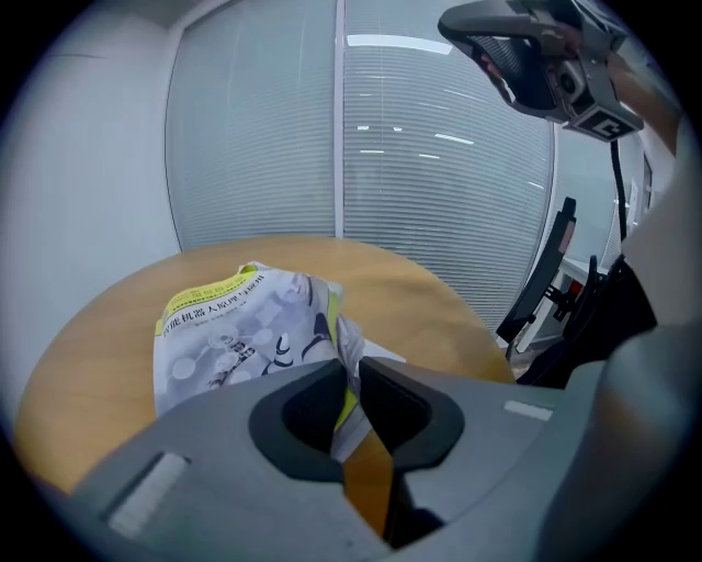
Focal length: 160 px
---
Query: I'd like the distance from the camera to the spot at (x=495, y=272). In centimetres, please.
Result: The camera is 69.9 cm from the spot at (x=495, y=272).
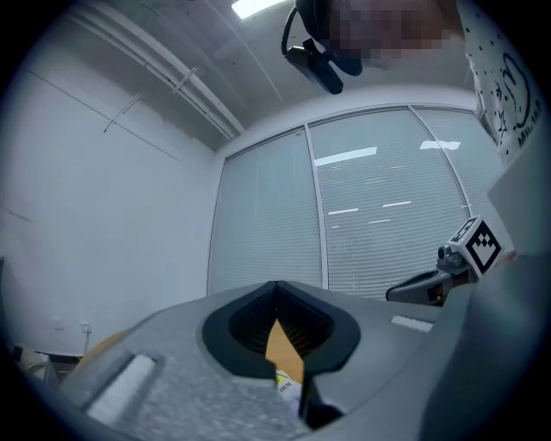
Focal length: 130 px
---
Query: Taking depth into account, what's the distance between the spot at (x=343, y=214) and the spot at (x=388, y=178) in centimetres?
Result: ~41.9 cm
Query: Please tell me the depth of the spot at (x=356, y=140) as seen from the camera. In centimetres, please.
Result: That's 88.1 cm.
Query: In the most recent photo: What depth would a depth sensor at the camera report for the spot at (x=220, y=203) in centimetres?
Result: I'd say 141.5 cm.
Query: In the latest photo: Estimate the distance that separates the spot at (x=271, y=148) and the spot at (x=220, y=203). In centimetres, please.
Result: Looks like 83.8 cm.
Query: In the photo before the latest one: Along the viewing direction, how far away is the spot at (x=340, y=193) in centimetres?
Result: 61.8 cm.
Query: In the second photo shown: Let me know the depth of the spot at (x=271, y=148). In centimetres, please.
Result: The spot at (x=271, y=148) sits about 132.1 cm away.
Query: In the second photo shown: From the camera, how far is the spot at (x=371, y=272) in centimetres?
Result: Maybe 61.1 cm.
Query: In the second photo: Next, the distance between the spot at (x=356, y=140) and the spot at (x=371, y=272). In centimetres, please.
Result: Close to 100.4 cm.
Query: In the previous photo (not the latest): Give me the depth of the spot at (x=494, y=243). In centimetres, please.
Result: Roughly 64.0 cm from the viewpoint.
